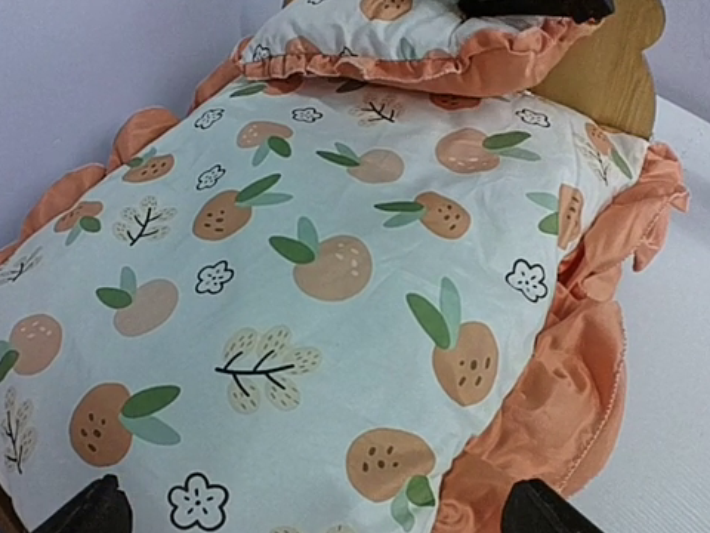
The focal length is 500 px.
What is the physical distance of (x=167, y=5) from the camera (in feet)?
1.579

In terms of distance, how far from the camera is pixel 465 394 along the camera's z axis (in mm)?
208

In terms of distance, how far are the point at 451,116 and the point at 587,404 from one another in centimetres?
18.4

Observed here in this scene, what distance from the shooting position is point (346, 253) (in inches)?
8.92

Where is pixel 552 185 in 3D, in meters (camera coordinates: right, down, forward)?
(0.111, -0.044, 0.267)

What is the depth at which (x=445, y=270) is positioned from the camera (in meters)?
0.225

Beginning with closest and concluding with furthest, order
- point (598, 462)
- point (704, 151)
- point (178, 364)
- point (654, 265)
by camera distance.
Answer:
1. point (178, 364)
2. point (598, 462)
3. point (654, 265)
4. point (704, 151)

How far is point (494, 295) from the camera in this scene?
0.229m

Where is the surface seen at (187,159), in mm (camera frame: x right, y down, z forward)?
(-111, -71, 318)

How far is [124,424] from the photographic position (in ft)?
0.602

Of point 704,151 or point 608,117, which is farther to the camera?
point 704,151

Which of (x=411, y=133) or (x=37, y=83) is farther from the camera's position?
(x=37, y=83)

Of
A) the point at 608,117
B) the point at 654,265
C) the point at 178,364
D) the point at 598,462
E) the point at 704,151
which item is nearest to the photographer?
the point at 178,364

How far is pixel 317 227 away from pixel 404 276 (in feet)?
0.161

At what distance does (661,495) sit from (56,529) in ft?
1.225

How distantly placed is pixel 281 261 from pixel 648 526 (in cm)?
30.6

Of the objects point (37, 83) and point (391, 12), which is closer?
point (391, 12)

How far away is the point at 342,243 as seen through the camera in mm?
231

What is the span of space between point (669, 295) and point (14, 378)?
0.510 meters

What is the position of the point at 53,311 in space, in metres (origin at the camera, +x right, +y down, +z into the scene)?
(-0.154, 0.024, 0.227)

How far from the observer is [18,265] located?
0.259 metres

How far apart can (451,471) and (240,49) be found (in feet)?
1.130

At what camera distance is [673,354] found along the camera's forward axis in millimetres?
373
